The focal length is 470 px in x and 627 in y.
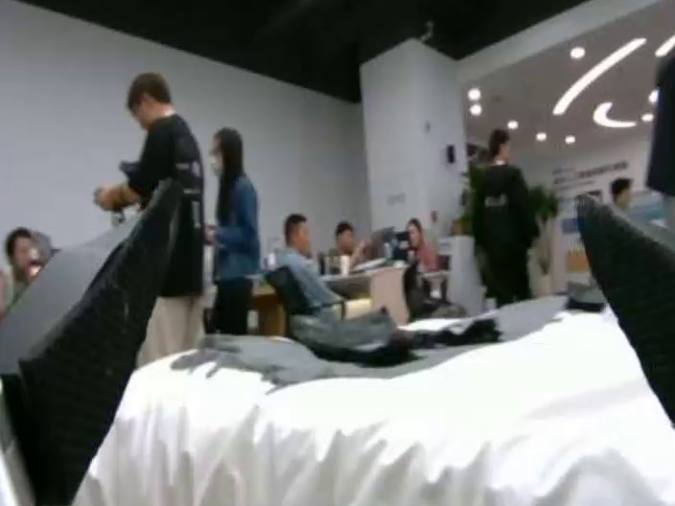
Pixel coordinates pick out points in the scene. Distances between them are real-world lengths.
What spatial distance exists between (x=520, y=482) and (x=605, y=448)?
0.059 metres

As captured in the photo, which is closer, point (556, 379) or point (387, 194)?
point (556, 379)

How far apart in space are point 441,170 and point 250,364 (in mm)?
4601

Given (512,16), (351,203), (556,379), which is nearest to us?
(556,379)

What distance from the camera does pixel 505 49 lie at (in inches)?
199.20

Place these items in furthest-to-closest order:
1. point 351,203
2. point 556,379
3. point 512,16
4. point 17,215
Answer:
point 351,203 → point 512,16 → point 17,215 → point 556,379

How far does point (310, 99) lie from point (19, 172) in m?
3.102

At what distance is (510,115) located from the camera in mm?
5612

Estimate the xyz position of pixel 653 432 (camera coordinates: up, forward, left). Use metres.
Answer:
(-0.089, 0.308, -0.209)

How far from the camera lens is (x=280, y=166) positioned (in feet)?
17.819

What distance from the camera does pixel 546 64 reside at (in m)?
4.939

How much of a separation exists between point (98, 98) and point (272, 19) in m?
1.911

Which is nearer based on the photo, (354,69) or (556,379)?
(556,379)

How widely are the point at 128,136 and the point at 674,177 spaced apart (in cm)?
444.5

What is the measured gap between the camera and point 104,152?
446.0 centimetres

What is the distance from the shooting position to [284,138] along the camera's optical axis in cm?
549.8

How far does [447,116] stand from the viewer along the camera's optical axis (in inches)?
208.45

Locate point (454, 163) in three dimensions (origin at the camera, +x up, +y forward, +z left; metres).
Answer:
(0.767, 5.268, -1.334)

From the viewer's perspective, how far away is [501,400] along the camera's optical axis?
0.431m

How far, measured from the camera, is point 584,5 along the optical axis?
14.764 feet

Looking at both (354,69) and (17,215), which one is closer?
(17,215)

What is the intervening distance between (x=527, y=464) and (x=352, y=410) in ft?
0.614

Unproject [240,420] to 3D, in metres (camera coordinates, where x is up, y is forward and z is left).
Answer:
(-0.152, 0.581, 0.118)
